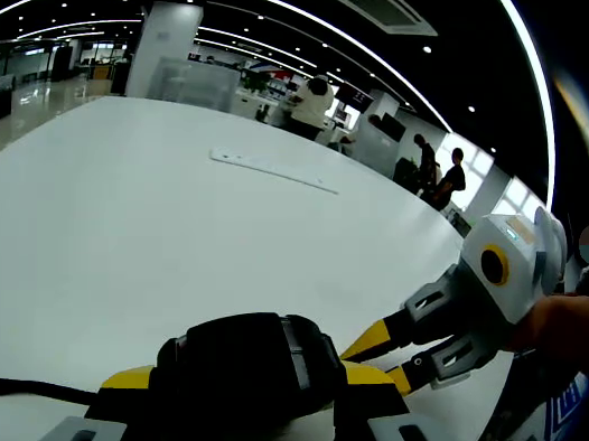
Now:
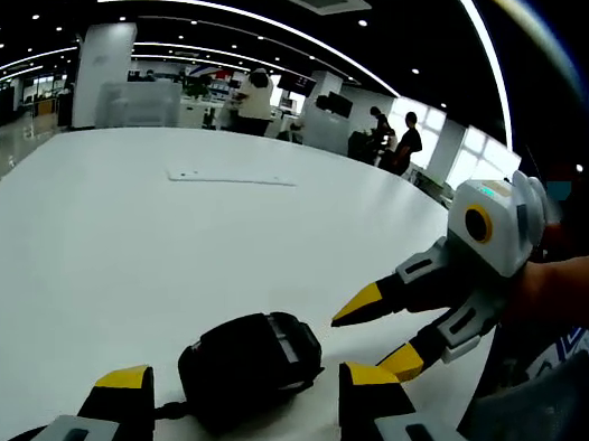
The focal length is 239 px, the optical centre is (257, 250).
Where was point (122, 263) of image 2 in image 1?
[140, 229]
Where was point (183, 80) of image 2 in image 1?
[241, 71]
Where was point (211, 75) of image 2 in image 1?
[270, 73]
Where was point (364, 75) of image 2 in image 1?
[421, 103]
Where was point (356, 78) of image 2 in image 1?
[412, 105]
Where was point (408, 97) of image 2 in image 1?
[459, 135]
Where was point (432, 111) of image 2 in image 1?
[481, 153]
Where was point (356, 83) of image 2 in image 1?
[412, 109]
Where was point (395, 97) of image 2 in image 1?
[447, 132]
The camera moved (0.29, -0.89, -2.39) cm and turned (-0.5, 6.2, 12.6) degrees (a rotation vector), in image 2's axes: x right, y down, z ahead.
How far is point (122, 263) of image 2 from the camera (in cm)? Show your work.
Match in image 1: (140, 229)
Lens distortion: too large to triangulate
Depth ~ 23.5 cm
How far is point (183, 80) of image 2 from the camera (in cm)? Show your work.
Match in image 1: (241, 71)
Lens distortion: too large to triangulate
Depth ~ 499.5 cm
